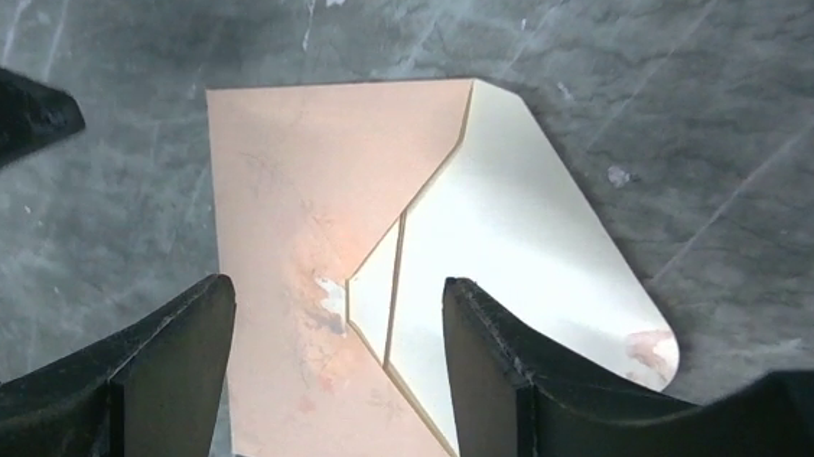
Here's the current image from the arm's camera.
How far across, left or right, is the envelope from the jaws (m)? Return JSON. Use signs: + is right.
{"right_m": 0.017}
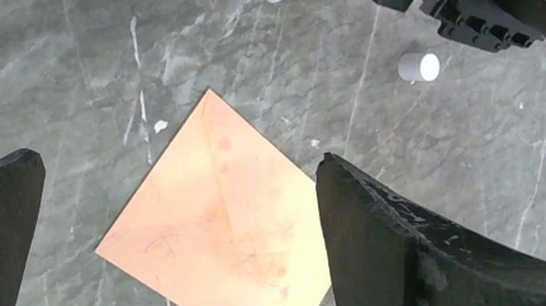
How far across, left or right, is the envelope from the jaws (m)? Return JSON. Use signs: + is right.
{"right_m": 0.014}
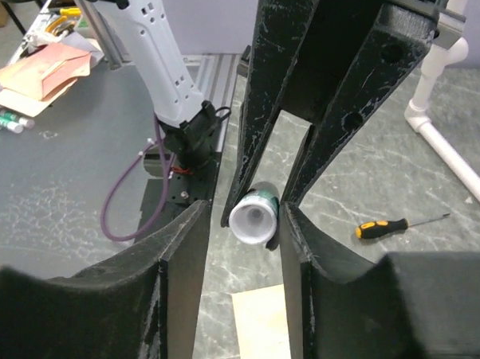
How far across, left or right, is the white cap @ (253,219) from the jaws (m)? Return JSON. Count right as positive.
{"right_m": 0.004}
